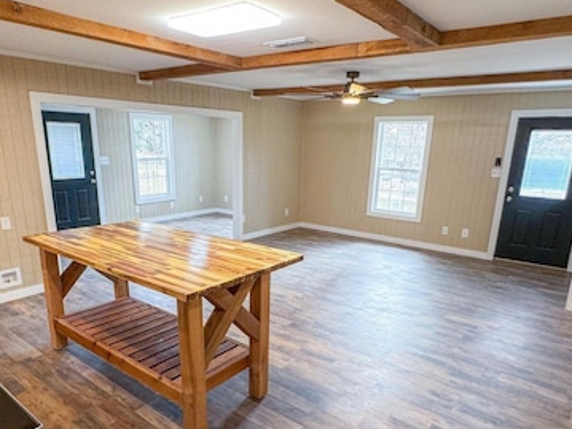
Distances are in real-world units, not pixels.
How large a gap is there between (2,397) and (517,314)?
14.0 ft

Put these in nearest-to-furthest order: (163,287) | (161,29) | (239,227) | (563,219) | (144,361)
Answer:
(163,287), (144,361), (161,29), (563,219), (239,227)

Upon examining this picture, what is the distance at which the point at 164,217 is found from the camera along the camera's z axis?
7.66m

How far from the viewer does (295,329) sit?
352 centimetres

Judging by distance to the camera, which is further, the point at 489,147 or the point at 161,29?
the point at 489,147

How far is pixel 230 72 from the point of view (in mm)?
4359

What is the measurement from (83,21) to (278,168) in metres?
4.51

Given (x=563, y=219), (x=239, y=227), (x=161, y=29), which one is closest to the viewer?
(x=161, y=29)

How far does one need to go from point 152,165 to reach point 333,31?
521cm

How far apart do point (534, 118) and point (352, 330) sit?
13.0 ft

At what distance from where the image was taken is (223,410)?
2.36 meters

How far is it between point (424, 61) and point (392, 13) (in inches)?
70.6

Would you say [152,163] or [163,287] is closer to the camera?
[163,287]

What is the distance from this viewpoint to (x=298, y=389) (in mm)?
2598

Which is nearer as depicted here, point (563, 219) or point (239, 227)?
point (563, 219)

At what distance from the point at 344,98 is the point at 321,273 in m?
2.06

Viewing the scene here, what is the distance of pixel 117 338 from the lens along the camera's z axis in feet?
8.53

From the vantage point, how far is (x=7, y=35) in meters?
3.23

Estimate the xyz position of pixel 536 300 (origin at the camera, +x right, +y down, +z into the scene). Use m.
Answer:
(2.66, 0.95, 4.37)

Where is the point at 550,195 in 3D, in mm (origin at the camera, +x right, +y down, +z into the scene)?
(3404, -197, 5485)

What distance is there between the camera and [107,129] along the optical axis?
6501 mm

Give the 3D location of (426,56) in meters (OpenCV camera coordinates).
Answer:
(1.21, -1.33, 3.80)

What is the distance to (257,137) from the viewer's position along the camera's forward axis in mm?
6702
